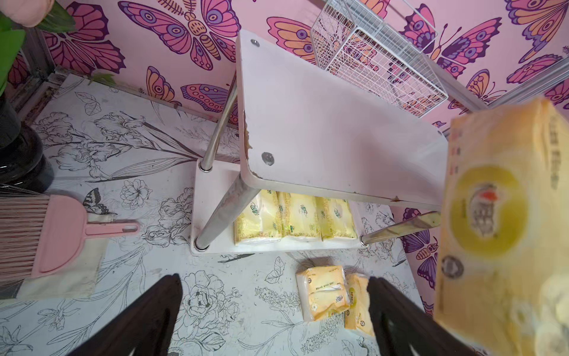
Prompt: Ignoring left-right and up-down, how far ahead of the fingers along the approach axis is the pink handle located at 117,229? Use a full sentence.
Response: In the gripper's forward direction, the gap from the tips to the pink handle located at 117,229 measures 22.7 cm.

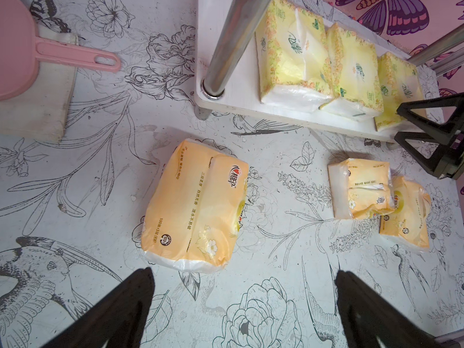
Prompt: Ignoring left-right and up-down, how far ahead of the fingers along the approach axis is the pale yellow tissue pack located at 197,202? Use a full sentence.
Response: In the gripper's forward direction, the gap from the tips to the pale yellow tissue pack located at 197,202 measures 12.3 cm.

